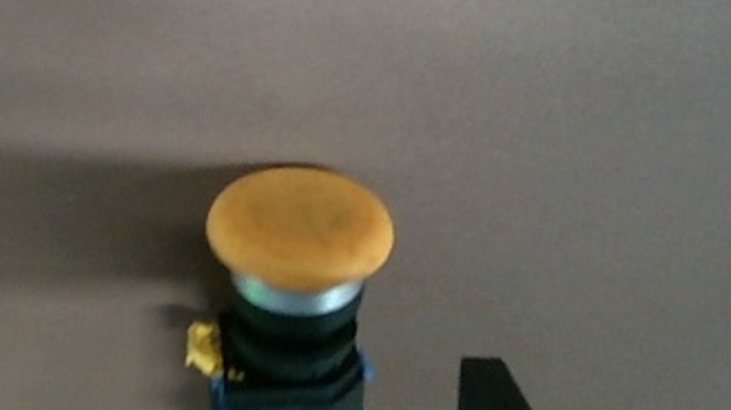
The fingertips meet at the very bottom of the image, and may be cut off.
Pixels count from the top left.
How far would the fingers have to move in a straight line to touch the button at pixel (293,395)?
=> 2.0 centimeters.
